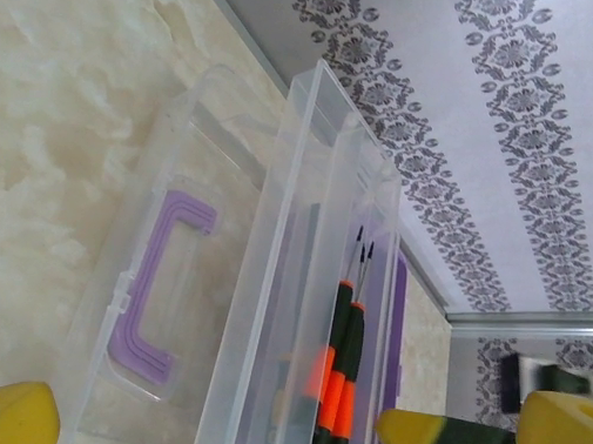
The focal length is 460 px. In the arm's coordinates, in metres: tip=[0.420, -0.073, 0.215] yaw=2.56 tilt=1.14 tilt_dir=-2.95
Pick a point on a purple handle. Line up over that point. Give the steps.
Purple handle: at (132, 350)
Where the gripper would land: left of the picture
Error right in the picture ≈ 0.113 m
Error up in the picture ≈ 0.012 m
Picture right, in the arm's axes = (cos(yaw), sin(yaw)) = (cos(2.56), sin(2.56)) = (-0.836, 0.549)
Picture up, in the arm's axes = (-sin(yaw), cos(yaw)) = (-0.549, -0.836)
Move = error right · picture right + error up · picture up = 0.113 · (-0.836, 0.549) + 0.012 · (-0.549, -0.836) = (-0.101, 0.052) m
New position = tip + move = (0.420, -0.073) + (-0.101, 0.052) = (0.319, -0.021) m
Distance to move = √((-0.101)² + 0.052²) = 0.114 m
Already lined up (within 0.02 m)? 0.114 ≥ 0.02, so no
